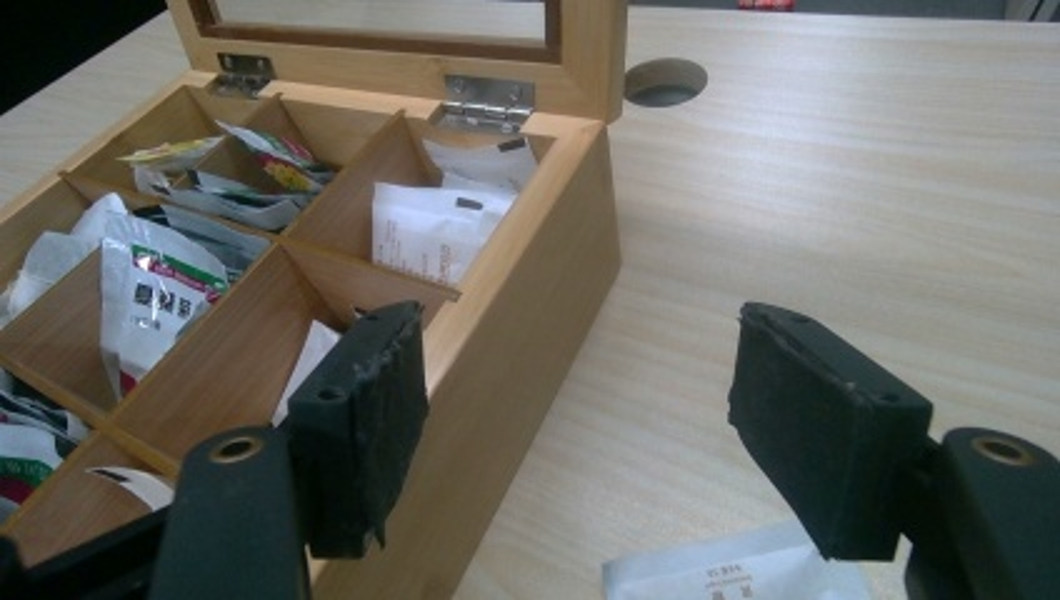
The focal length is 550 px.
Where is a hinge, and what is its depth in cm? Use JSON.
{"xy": [491, 103], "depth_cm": 19.6}
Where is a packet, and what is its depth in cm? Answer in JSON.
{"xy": [763, 566], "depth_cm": 15.6}
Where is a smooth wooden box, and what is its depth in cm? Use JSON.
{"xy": [508, 321], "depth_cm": 15.5}
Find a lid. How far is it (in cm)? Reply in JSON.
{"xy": [388, 46], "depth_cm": 20.9}
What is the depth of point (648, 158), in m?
0.275
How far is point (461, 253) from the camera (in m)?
0.186
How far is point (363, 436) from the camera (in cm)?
6.9
